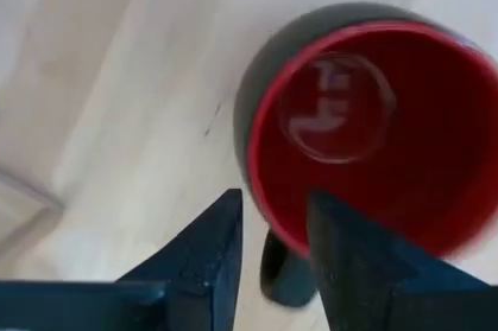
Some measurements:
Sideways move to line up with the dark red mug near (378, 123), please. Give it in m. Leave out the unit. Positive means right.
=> 0.066
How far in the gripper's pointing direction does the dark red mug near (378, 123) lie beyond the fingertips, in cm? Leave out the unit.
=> 10.3
